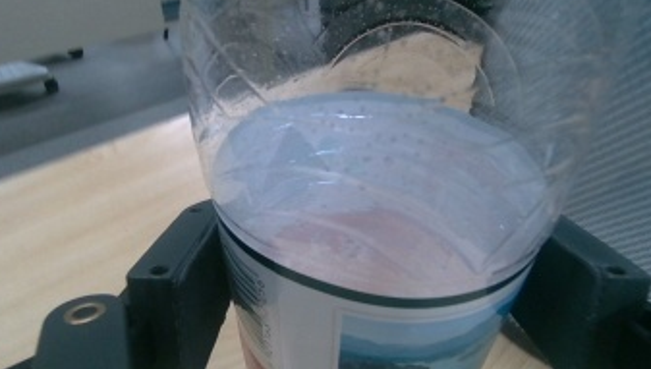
the point at x=47, y=153 camera depth = 136.9 cm.
the point at x=141, y=56 camera distance = 197.9 cm.
distance camera to the point at x=169, y=157 = 36.4 cm.
the point at x=16, y=82 camera distance = 154.5 cm.
lens-to-point at x=592, y=267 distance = 7.1 cm.
which farther the point at x=530, y=366 vs the point at x=55, y=188 = The point at x=55, y=188.
the point at x=47, y=153 → the point at x=55, y=188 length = 126.7 cm.
